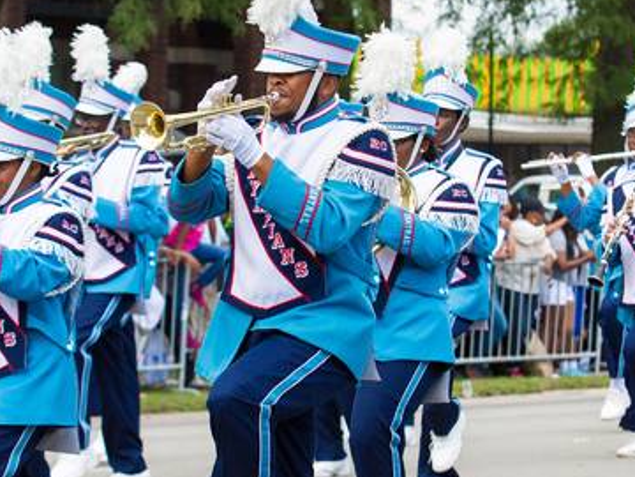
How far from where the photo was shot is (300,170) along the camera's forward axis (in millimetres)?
7205

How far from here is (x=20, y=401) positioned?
7.45 m

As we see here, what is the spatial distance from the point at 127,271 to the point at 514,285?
8943 millimetres

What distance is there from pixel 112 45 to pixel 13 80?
19.1m

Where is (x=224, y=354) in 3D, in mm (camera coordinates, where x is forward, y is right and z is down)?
(7203, -301, 376)

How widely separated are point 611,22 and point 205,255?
34.5 ft

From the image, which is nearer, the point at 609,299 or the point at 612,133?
the point at 609,299

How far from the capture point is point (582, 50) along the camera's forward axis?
27836 mm

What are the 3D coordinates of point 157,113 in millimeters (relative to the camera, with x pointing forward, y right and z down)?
(7813, -563, -439)

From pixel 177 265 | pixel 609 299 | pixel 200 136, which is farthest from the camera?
pixel 177 265

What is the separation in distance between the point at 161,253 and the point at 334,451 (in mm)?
5242

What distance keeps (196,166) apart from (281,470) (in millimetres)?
1017

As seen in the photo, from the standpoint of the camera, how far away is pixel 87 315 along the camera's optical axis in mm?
11680

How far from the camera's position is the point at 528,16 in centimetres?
2838

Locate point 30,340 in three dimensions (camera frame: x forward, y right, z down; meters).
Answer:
(7.65, -0.99, 0.35)

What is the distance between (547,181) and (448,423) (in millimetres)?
16097

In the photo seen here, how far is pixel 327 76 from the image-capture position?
7.37m

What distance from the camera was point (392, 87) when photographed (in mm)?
9466

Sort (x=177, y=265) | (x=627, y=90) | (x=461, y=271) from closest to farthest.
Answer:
(x=461, y=271)
(x=177, y=265)
(x=627, y=90)

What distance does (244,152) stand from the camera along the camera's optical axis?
6816 millimetres

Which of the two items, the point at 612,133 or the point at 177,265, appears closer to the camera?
the point at 177,265

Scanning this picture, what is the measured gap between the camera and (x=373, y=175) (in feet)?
23.7
